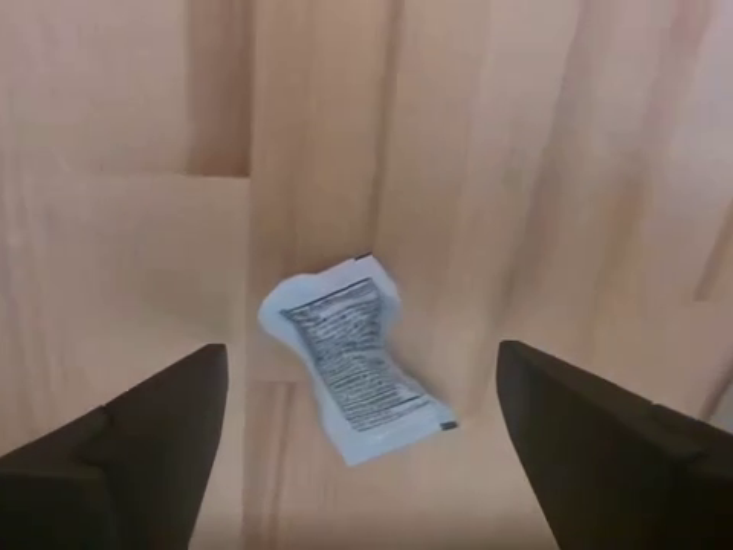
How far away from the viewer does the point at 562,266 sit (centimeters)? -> 12.3 cm
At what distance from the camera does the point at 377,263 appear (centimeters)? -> 11.4 cm
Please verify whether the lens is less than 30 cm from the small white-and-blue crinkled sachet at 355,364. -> Yes
